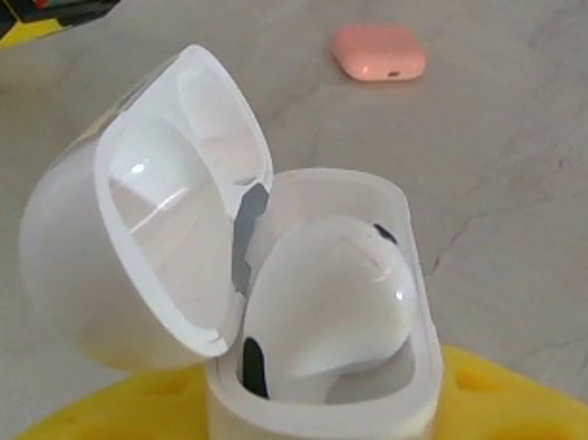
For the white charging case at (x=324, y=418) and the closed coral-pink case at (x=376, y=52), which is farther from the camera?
the closed coral-pink case

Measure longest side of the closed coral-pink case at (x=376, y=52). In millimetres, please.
~62 millimetres

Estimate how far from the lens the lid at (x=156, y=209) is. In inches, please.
~3 inches

